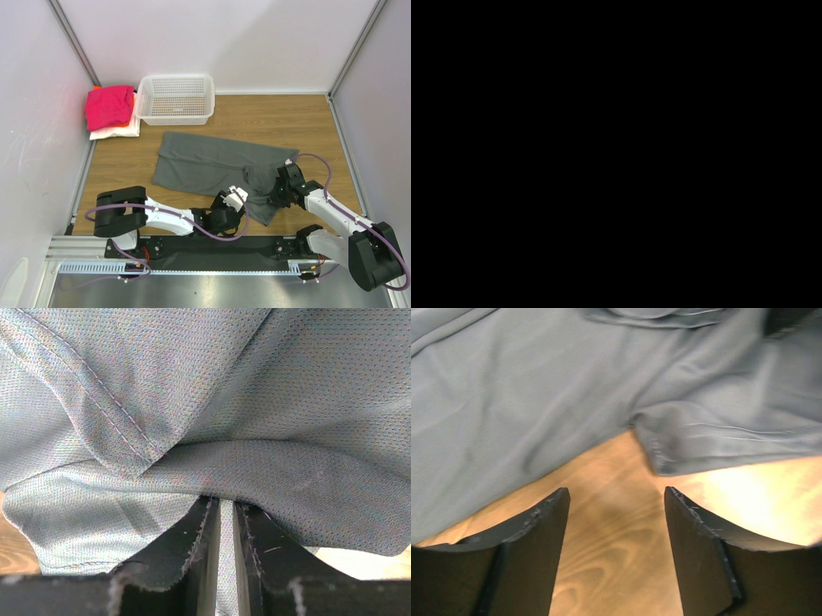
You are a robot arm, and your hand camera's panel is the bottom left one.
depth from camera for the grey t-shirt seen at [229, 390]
13.7 cm
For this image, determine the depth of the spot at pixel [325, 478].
13.1 cm
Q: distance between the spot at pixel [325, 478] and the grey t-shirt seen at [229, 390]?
4.6 cm
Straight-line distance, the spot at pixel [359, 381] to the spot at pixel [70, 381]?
11.2 cm
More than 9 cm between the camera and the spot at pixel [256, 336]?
yes
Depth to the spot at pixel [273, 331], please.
12.2 cm
